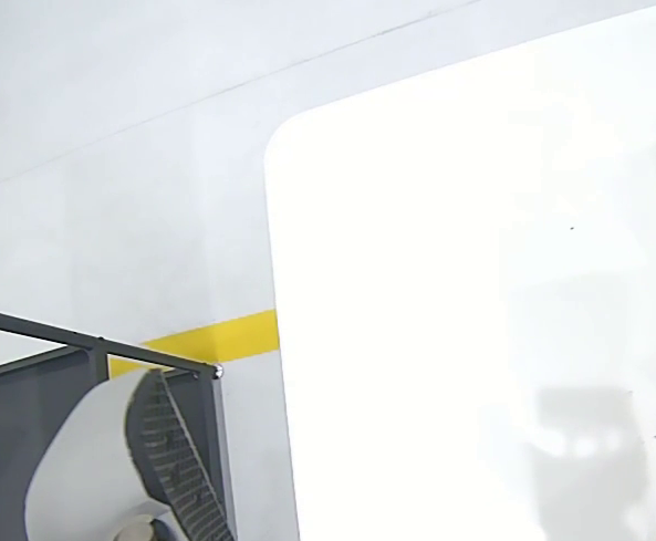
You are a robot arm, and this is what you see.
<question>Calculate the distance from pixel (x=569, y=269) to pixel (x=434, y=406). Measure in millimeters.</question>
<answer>166 mm</answer>
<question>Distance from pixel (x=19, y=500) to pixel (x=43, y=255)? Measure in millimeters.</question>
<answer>810 mm</answer>
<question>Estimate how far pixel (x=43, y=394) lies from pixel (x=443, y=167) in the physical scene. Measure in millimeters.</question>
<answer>888 mm</answer>
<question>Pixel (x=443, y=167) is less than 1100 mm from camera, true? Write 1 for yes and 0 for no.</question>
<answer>1</answer>
